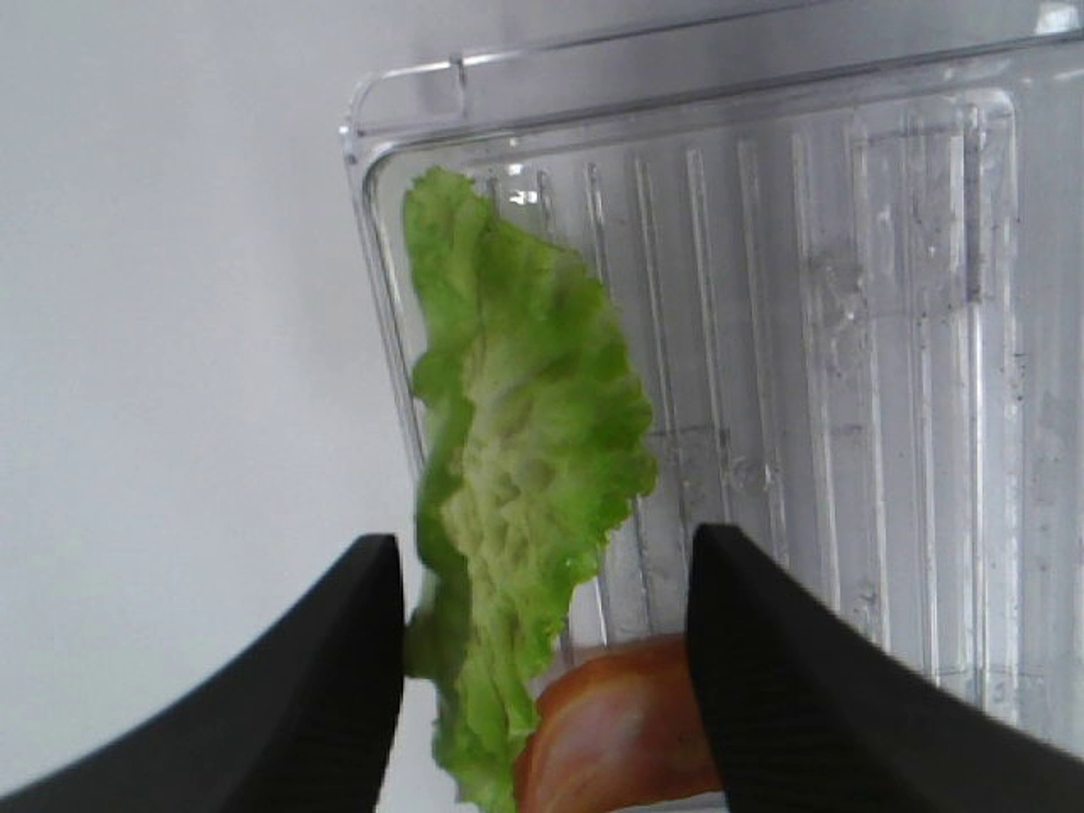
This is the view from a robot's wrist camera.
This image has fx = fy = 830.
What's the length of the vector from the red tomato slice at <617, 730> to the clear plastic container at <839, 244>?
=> 12.9 cm
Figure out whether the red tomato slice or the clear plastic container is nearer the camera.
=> the clear plastic container
